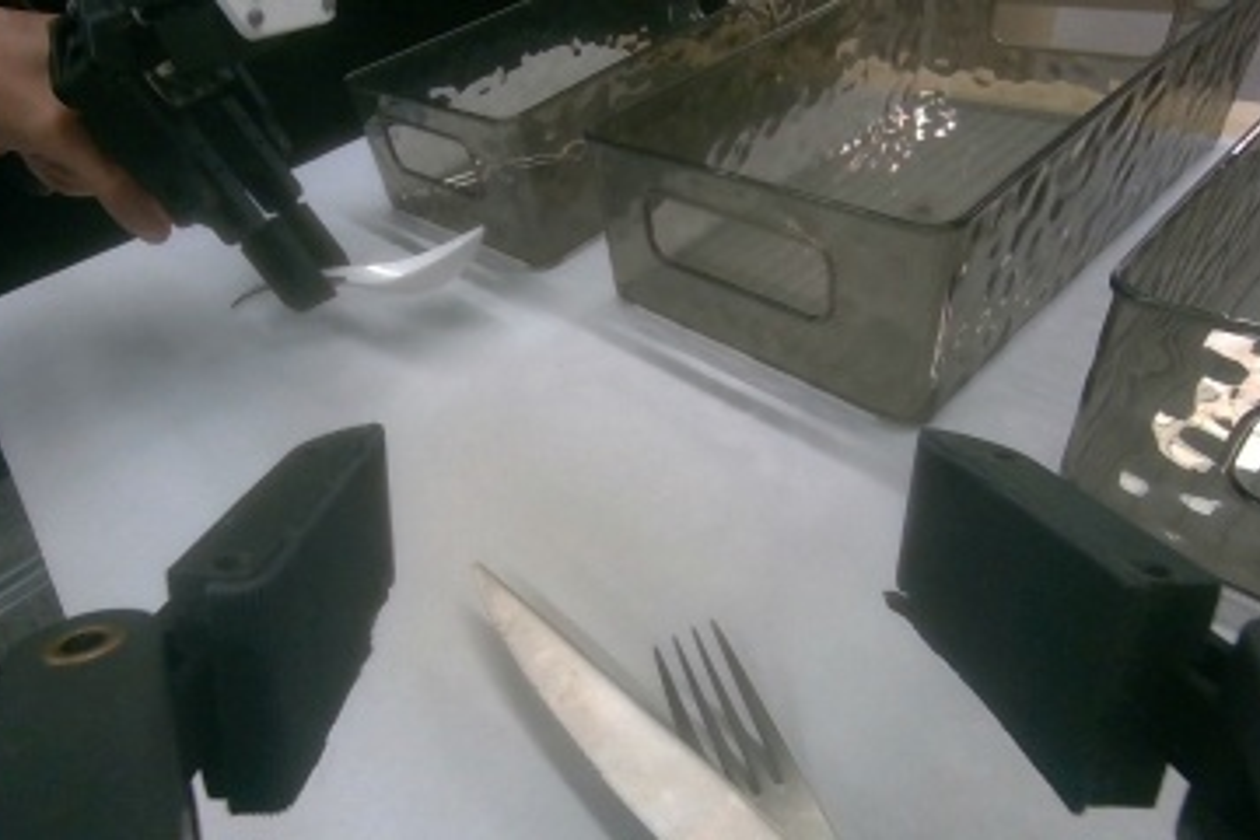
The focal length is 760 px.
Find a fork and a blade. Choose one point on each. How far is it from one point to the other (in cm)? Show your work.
Fork: at (750, 757), depth: about 18.4 cm
Blade: at (684, 799), depth: about 17.0 cm
Difference across the image: about 1.8 cm
Depth difference = 18.4 - 17.0 = 1.4 cm
Total distance = sqrt(difference across the image^2 + depth difference^2) = sqrt(1.8^2 + 1.4^2) = 2.3 cm
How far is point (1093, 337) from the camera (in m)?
0.271
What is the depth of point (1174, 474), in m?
0.184
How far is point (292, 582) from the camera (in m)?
0.071
